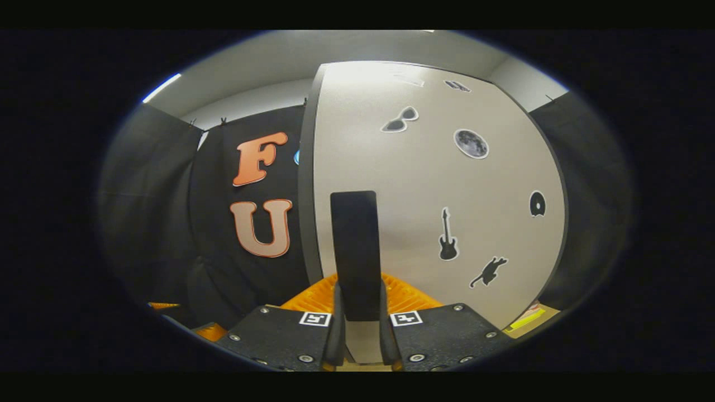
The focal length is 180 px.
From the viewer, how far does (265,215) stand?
61.1cm

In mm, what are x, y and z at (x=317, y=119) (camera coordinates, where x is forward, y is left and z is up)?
(180, 48, 114)

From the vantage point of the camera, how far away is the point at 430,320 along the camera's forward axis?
0.214 feet

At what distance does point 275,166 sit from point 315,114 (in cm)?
53.9

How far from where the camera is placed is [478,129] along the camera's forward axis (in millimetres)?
177

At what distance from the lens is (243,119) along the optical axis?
690mm

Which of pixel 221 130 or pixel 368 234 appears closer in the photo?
pixel 368 234

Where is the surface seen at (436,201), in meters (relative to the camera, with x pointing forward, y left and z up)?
(0.167, -0.079, 0.004)

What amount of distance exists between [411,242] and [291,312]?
12.8 cm

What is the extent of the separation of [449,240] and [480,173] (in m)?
0.097

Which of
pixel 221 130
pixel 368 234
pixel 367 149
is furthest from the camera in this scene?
pixel 221 130

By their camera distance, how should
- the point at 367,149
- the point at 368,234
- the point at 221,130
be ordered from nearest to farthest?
the point at 368,234 < the point at 367,149 < the point at 221,130

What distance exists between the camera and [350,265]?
126 mm

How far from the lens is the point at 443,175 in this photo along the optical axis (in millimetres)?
169

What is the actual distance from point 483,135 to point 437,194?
4.95 inches

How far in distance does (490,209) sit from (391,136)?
0.149 m

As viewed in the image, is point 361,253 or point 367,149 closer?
point 361,253

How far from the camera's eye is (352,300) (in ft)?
0.408

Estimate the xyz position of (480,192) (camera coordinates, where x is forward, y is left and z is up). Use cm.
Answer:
(16.7, -13.9, 1.6)

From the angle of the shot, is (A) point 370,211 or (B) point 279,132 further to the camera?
(B) point 279,132

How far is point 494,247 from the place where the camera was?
6.35 inches

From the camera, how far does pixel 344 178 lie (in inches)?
6.69

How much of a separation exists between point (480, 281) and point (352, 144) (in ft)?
0.766
